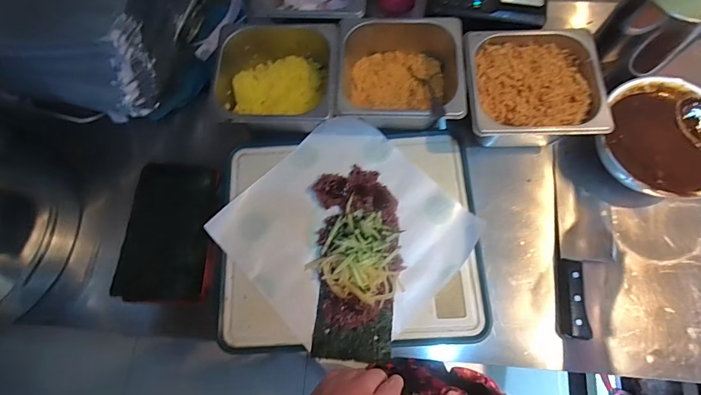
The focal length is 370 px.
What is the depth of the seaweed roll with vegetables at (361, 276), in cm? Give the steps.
Endpoints: (358, 165), (349, 361)
Real size ≈ 26.4 cm
Size in pixels = √((358 − 349)² + (361 − 165)²) = 196 px
Depth = focal length × real size / size in pixels = 370 × 26.4 / 196 = 49.8 cm
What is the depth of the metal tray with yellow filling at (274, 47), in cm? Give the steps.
Endpoints: (213, 80), (336, 80)
Real size ≈ 18.3 cm
Size in pixels = 336 − 213 = 123 px
Depth = focal length × real size / size in pixels = 370 × 18.3 / 123 = 55.0 cm
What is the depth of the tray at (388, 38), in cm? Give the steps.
Endpoints: (338, 77), (465, 77)
Real size ≈ 18.7 cm
Size in pixels = 465 − 338 = 127 px
Depth = focal length × real size / size in pixels = 370 × 18.7 / 127 = 54.5 cm
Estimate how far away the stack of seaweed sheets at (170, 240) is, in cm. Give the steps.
Endpoints: (180, 164), (153, 301)
Real size ≈ 19.9 cm
Size in pixels = √((180 − 153)² + (301 − 164)²) = 140 px
Depth = focal length × real size / size in pixels = 370 × 19.9 / 140 = 52.6 cm
